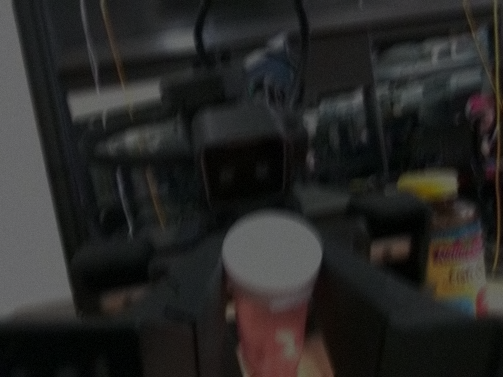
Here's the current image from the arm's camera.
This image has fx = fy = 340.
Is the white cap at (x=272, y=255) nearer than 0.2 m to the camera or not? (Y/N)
Y.
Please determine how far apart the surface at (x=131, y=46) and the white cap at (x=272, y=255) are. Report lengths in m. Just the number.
3.61
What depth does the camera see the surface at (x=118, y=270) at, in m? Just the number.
0.16
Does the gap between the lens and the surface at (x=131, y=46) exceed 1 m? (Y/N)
Y.
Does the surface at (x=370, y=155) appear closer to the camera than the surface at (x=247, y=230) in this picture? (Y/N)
N.
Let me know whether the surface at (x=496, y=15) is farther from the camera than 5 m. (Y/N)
N.
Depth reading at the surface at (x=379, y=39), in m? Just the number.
3.51
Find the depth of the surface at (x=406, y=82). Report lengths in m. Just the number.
3.62
